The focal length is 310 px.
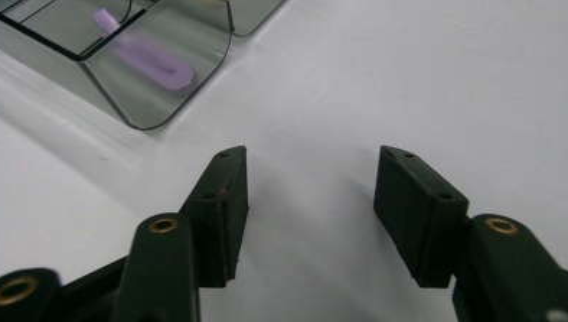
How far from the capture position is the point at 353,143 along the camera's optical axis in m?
0.121

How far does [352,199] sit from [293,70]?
0.065 m

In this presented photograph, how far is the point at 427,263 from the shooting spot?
68mm

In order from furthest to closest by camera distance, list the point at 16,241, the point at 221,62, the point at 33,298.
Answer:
the point at 221,62
the point at 16,241
the point at 33,298

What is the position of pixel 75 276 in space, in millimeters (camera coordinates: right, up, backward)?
(-64, -35, -96)

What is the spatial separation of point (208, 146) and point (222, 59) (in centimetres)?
4.2

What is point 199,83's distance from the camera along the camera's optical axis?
132 millimetres

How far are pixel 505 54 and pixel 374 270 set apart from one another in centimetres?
12.0

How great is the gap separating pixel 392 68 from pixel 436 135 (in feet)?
0.122

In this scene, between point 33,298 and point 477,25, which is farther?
point 477,25

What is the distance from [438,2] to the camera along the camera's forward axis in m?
0.161

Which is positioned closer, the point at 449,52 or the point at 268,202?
the point at 268,202

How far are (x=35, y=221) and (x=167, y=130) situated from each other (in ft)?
0.179

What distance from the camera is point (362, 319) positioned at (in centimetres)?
9.2

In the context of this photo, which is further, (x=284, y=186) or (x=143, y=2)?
(x=143, y=2)

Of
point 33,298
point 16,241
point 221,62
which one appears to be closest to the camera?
point 33,298

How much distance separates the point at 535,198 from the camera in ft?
0.357

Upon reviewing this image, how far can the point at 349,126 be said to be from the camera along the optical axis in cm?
12.5

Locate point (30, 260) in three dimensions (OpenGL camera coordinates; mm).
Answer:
(-83, -33, -103)

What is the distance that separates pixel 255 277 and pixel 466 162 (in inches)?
3.42

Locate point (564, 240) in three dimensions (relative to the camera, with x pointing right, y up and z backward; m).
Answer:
(0.092, -0.026, -0.102)

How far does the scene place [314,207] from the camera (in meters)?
0.109

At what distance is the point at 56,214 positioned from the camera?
11.0 cm
